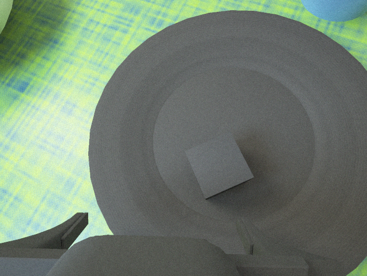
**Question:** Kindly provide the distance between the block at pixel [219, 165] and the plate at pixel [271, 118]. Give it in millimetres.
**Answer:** About 64 millimetres

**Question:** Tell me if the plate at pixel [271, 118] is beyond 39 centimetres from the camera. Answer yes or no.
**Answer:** No

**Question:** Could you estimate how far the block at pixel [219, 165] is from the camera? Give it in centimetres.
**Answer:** About 13.3 centimetres

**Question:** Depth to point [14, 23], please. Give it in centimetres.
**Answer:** About 22.8 centimetres

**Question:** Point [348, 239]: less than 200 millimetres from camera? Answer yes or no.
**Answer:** Yes

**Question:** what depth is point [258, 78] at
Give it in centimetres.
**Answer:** About 17.9 centimetres

